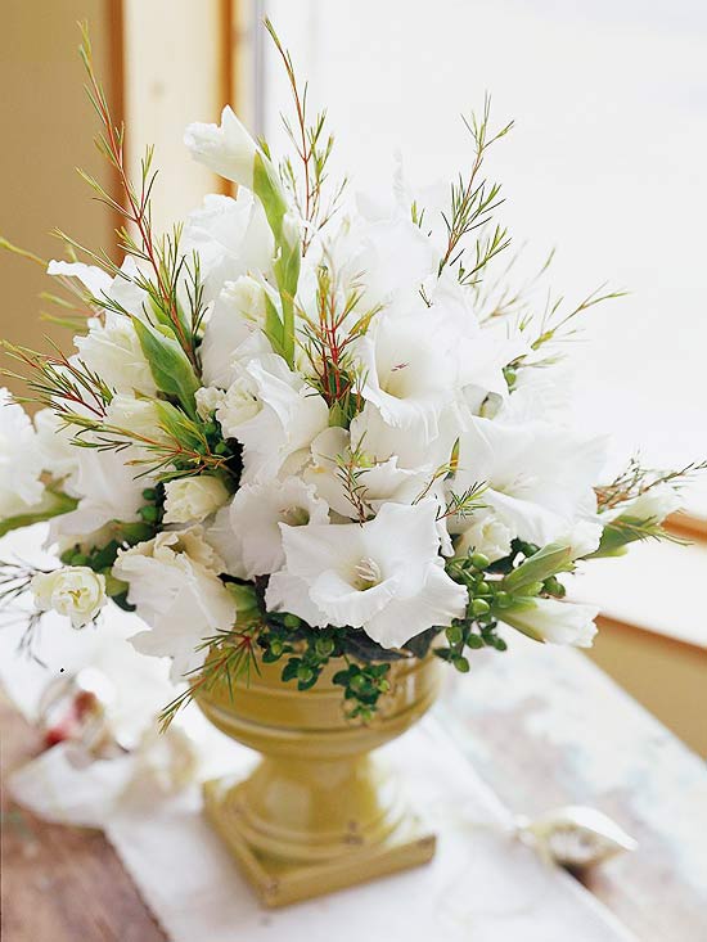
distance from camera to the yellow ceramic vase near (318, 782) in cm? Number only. 101.1
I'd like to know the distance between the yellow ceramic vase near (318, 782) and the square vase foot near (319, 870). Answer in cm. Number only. 5.0
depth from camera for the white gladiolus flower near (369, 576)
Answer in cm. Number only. 82.3
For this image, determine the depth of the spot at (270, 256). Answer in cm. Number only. 85.8
